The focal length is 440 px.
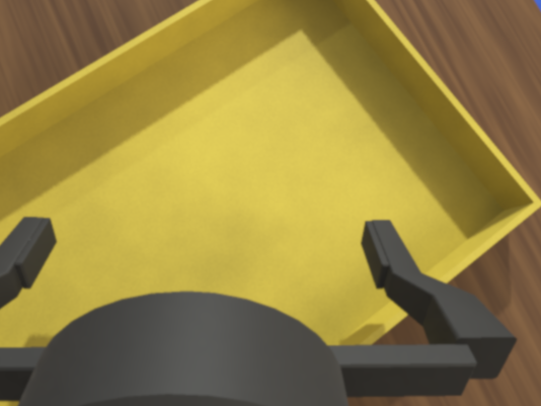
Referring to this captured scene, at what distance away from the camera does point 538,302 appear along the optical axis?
6.98 inches

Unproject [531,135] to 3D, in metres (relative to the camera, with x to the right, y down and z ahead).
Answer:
(0.111, -0.029, 0.190)

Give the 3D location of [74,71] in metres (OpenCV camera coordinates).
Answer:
(-0.080, -0.054, 0.179)

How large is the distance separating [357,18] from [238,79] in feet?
0.184

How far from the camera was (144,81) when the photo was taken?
0.177 meters

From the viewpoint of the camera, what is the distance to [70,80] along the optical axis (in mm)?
156

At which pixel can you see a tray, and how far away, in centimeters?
(231,168), 17.4 centimeters

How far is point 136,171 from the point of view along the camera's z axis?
17.1 centimetres

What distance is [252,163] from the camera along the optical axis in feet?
0.574

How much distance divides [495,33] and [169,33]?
143 millimetres

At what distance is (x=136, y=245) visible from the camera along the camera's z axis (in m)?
0.166

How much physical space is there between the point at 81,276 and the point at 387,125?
133 millimetres

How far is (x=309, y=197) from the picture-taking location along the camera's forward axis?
17.4 cm

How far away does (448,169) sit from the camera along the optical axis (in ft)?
0.594
